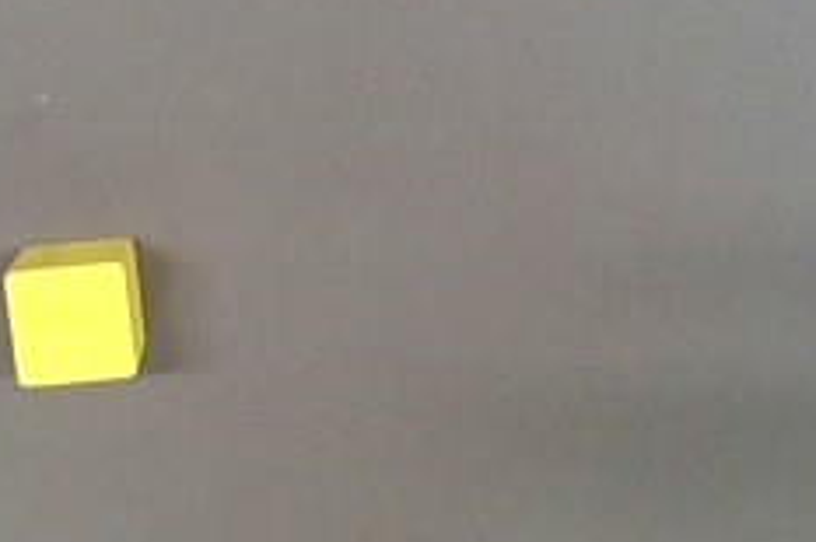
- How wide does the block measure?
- 5.5cm
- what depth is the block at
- 54.5cm
